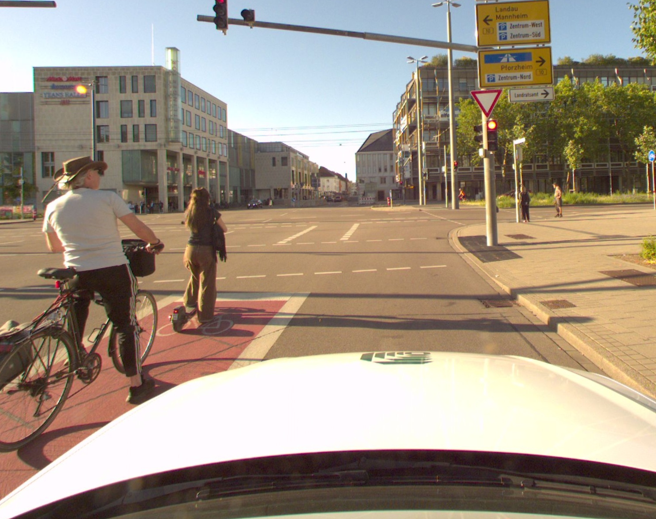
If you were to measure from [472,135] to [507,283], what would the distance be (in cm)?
5749

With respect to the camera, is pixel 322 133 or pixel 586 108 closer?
pixel 322 133

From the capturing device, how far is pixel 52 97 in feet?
209

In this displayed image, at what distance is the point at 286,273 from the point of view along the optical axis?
8408 millimetres

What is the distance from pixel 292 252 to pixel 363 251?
1826mm

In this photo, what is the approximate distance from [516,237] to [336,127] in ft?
77.8

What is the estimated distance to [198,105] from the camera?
75360mm

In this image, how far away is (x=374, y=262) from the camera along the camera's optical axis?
29.8ft

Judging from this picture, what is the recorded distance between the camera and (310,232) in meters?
16.7

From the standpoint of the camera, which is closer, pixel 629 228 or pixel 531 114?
pixel 629 228

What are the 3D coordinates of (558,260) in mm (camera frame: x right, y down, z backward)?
(4528, 64, -7933)

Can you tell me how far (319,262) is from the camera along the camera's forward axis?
948cm

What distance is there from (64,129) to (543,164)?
7115 cm

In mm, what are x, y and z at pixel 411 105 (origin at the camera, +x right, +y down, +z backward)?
(14030, -25243, -67773)

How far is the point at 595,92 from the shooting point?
48.3 meters

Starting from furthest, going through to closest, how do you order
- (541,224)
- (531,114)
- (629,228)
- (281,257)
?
(531,114) → (541,224) → (629,228) → (281,257)

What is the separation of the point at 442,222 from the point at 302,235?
23.3 ft

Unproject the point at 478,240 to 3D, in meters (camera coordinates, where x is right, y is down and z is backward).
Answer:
(4.39, -0.51, -11.98)

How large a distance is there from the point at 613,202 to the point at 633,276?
26.3 metres

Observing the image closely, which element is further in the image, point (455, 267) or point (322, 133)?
point (322, 133)

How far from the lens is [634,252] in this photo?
8.03 m

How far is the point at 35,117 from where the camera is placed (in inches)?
2540

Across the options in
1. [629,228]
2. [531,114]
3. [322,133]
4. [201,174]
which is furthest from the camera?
[201,174]
